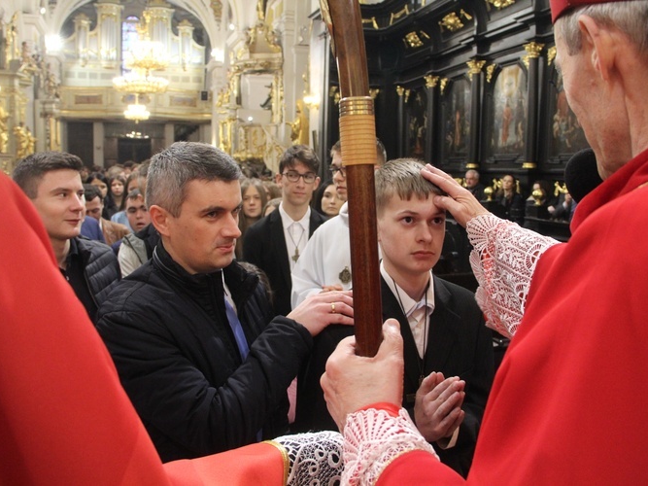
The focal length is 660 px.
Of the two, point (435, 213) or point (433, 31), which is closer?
point (435, 213)

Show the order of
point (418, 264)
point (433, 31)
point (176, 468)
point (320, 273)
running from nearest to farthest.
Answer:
point (176, 468)
point (418, 264)
point (320, 273)
point (433, 31)

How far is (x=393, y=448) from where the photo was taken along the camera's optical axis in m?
1.15

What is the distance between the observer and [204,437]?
1784mm

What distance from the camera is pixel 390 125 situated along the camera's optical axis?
15.8 metres

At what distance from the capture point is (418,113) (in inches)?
584

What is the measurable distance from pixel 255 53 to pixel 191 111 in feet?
55.9

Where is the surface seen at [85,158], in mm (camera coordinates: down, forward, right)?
(-4555, 35953, -12898)

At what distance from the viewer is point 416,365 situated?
2.07m

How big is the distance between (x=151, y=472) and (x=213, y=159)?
1.51 m

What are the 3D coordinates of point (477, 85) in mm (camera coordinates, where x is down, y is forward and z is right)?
(-2930, 12164, 2850)

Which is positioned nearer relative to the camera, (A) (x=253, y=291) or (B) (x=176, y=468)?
(B) (x=176, y=468)

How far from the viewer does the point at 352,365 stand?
4.24 feet

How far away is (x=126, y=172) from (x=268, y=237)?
989 cm

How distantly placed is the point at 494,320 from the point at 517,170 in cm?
948

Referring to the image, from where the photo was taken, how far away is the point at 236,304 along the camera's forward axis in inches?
87.5

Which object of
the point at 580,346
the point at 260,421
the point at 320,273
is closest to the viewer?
the point at 580,346

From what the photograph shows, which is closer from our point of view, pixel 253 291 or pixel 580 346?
pixel 580 346

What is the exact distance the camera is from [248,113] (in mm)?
22870

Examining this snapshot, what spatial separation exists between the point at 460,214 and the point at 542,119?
9.20m

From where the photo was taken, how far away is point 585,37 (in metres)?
1.07

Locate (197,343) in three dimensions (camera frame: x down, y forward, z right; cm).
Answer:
(29, 191, -36)

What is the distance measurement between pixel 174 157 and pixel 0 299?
1537 millimetres
